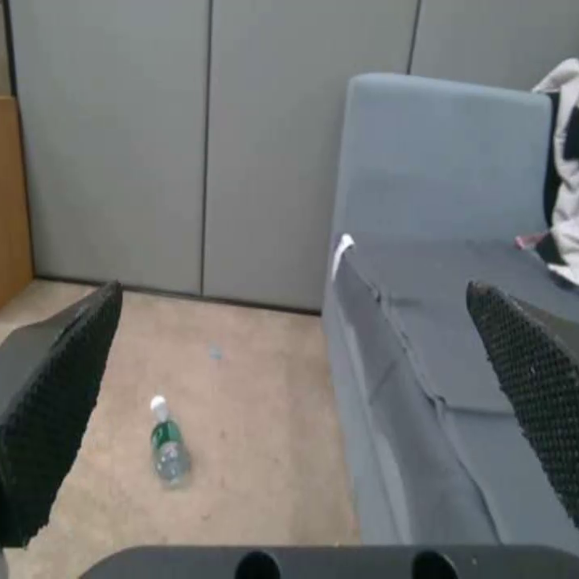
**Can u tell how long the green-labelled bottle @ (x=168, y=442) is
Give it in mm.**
178 mm

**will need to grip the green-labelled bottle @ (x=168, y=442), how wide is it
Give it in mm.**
62 mm

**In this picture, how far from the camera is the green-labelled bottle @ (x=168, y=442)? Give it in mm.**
742 mm

